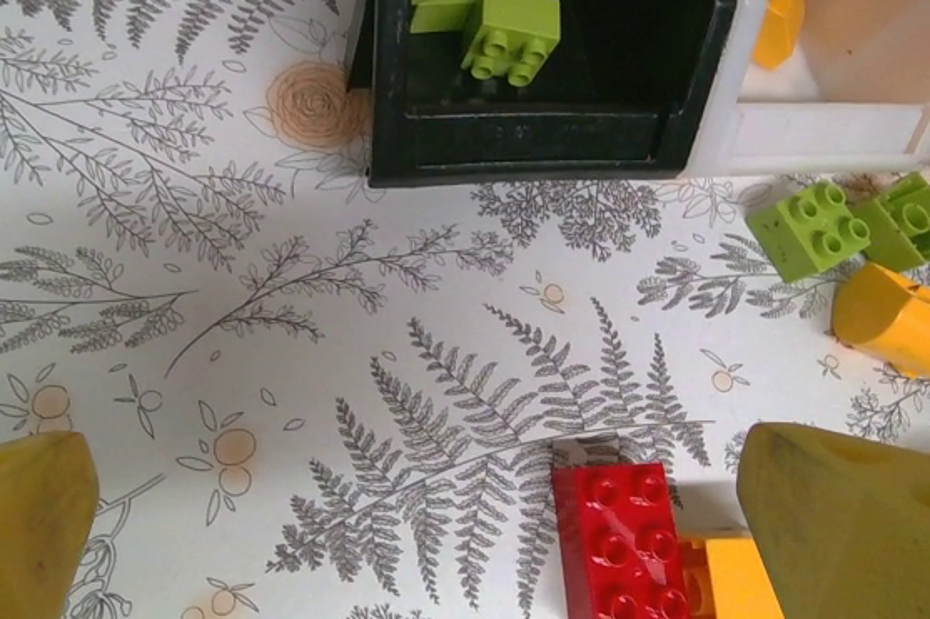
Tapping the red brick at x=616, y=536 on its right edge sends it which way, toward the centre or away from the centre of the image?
Toward the centre
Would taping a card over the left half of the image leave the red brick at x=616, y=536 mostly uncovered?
Yes
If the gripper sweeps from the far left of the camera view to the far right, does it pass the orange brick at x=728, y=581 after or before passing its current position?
After
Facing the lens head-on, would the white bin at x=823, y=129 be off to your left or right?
Left
